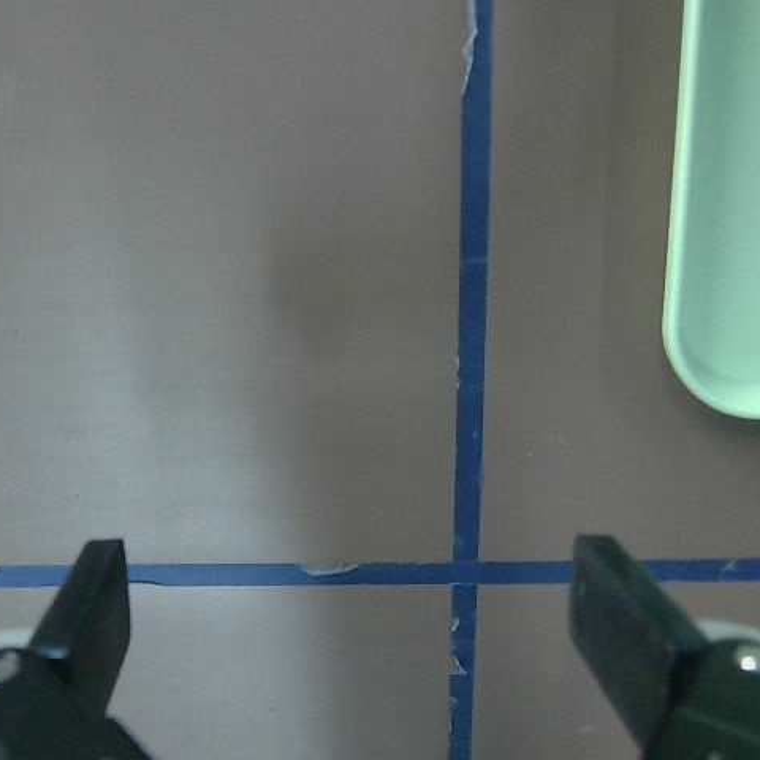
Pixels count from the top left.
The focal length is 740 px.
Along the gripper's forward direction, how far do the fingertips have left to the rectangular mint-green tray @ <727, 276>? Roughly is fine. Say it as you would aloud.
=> eleven centimetres
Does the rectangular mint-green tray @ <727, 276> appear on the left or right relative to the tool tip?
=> right
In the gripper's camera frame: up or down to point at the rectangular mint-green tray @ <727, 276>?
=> up
